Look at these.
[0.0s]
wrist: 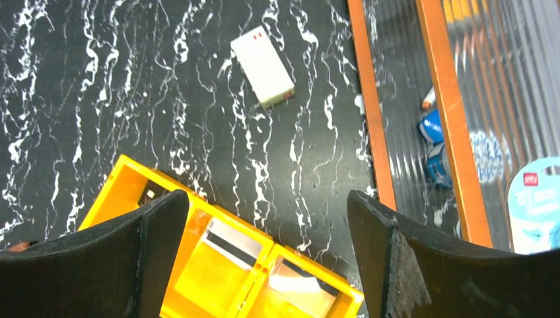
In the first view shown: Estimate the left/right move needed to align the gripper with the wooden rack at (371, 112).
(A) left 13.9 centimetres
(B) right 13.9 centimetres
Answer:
B
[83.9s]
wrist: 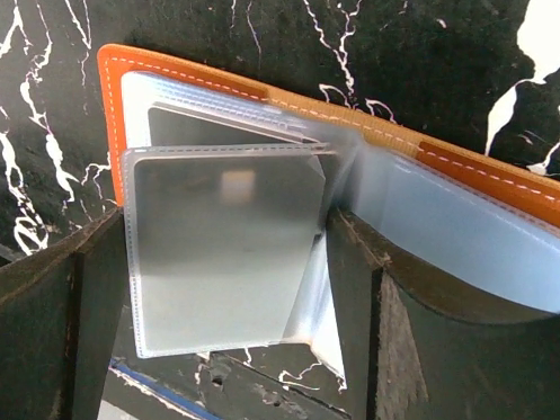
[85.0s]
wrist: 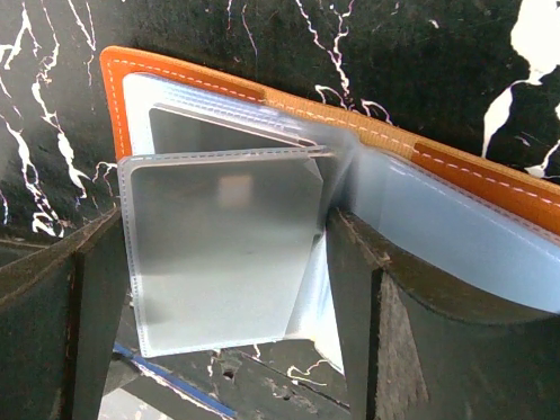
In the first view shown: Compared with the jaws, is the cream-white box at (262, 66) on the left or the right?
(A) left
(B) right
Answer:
A
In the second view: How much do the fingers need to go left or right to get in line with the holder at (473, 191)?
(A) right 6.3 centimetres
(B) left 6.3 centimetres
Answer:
A
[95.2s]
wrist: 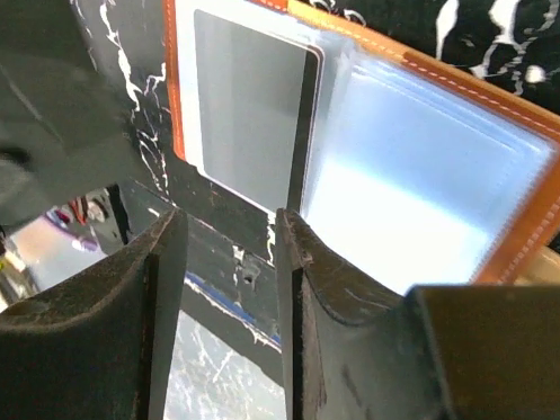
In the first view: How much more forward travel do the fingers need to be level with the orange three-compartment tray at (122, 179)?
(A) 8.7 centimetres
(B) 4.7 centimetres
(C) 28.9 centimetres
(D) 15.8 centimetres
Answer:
D
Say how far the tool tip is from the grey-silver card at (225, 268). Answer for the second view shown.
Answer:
1.5 centimetres
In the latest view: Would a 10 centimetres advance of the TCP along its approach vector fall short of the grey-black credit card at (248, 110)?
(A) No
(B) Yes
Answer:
A
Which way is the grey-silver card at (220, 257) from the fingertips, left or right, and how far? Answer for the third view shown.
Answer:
left 0.2 centimetres
